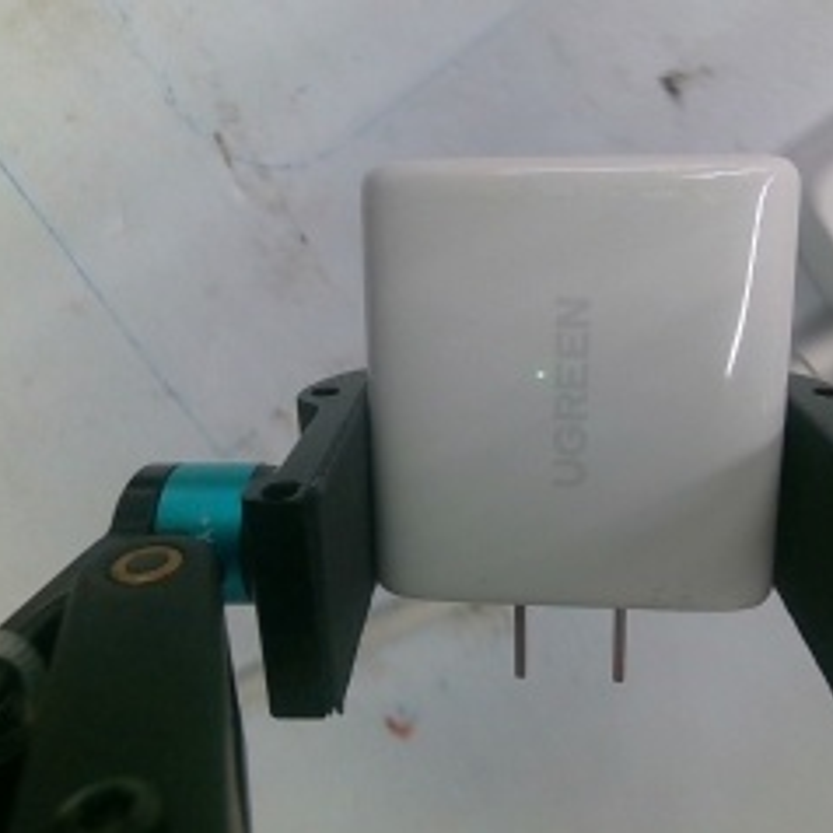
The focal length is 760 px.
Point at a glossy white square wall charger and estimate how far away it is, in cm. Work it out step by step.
Location: (579, 281)
Opposite edges: (581, 159), (581, 603)
Apparent size = 603 - 159 = 444 px
True size ≈ 5.3 cm
Depth = focal length × true size / apparent size = 760 × 5.3 / 444 = 9.1 cm
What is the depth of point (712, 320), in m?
0.087
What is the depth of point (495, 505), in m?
0.092
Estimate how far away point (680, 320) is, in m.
0.087
